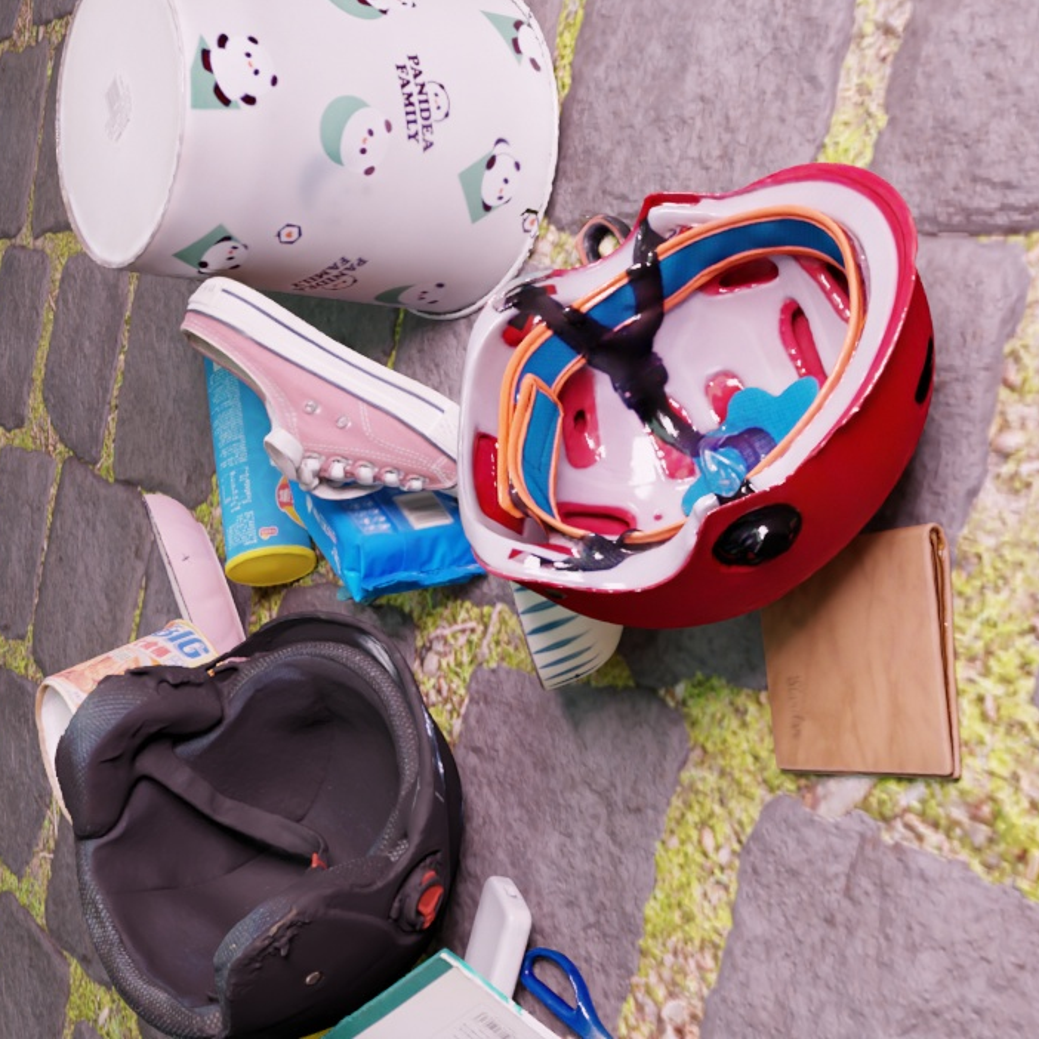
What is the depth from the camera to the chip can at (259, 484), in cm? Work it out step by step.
Opposite edges: (230, 372), (252, 587)
Real span across the view ≈ 17.4 cm
Apparent span = sqrt((252 - 230)^2 + (587 - 372)^2) = 216 px
Focal length ≈ 1360 px
Distance from the camera = focal length * real span / apparent span = 1360 * 17.4 / 216 = 109.6 cm
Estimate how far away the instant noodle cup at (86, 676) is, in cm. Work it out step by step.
Opposite edges: (203, 633), (54, 799)
Real span across the view ≈ 16.3 cm
Apparent span = sqrt((203 - 54)^2 + (799 - 633)^2) = 223 px
Distance from the camera = focal length * real span / apparent span = 1360 * 16.3 / 223 = 99.4 cm
